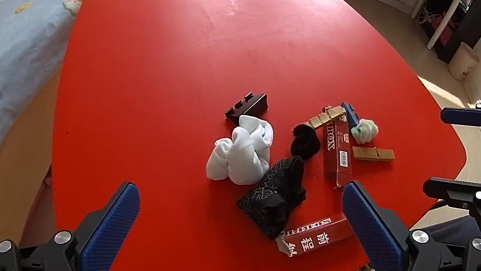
Q: How wide do my fingers need to spread to hold the white cloth at (241, 157)?
A) 155 millimetres
B) 86 millimetres
C) 48 millimetres
A: C
Q: What's the depth to the white cloth at (241, 157)?
A) 110 millimetres
B) 175 millimetres
A: B
